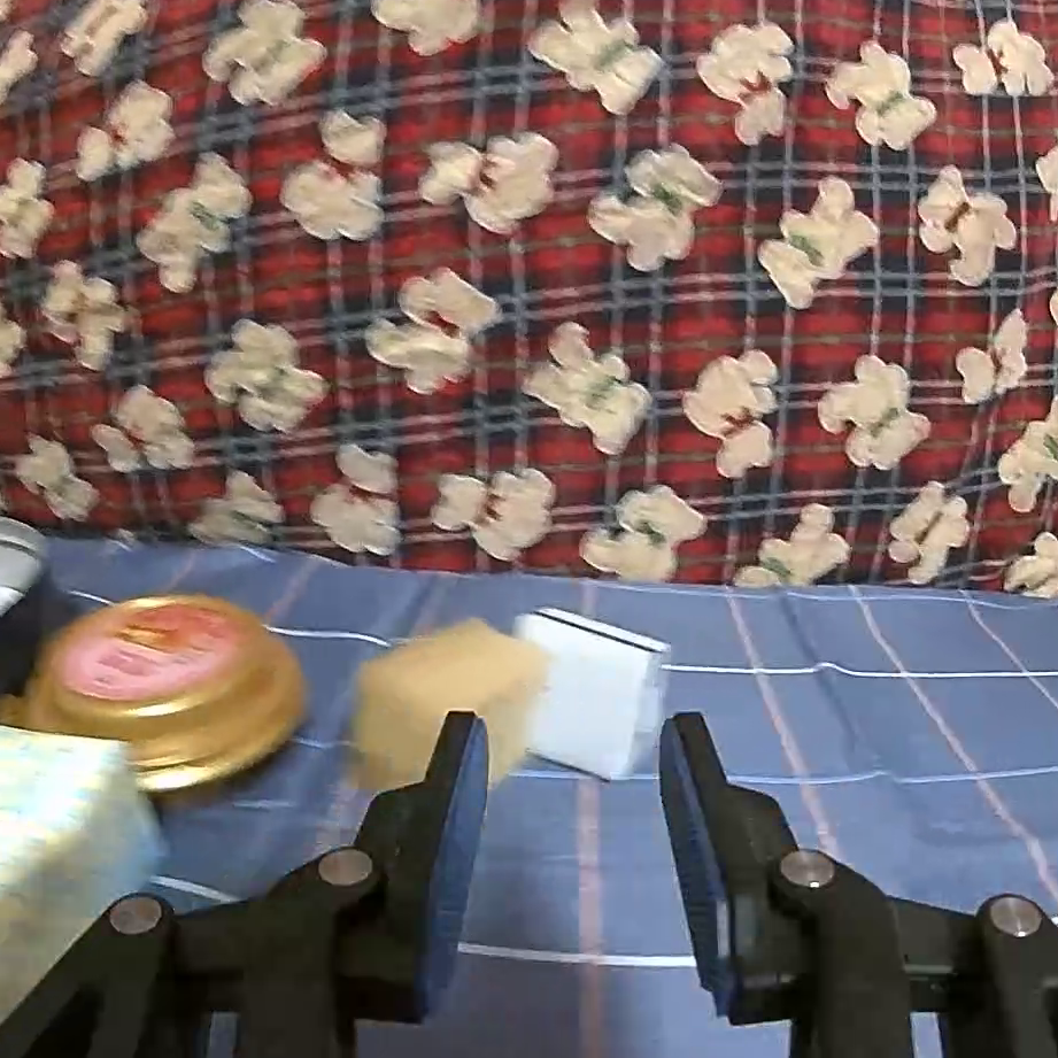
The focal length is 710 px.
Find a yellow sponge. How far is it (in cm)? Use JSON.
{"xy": [475, 670], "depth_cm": 24.2}
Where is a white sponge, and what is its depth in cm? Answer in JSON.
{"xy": [602, 701], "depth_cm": 26.3}
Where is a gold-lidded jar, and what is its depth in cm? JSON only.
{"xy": [187, 680], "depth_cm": 22.2}
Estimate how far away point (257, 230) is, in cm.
36.2
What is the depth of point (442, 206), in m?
0.368
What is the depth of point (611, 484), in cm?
44.8
